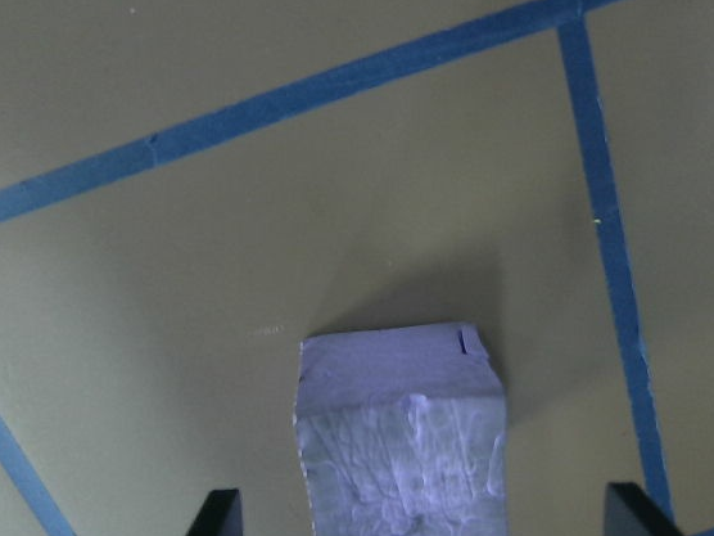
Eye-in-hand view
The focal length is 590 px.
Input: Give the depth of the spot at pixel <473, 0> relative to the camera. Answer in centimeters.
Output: About 18.2 cm.
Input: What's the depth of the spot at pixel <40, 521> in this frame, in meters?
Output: About 0.231 m.
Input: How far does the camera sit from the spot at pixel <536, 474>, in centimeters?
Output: About 23.8 cm.
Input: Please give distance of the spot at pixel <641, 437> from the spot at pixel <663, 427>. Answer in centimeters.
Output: About 1.0 cm.
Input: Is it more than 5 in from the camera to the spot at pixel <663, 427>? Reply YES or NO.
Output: YES.
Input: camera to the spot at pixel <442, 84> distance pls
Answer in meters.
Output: About 0.190 m.
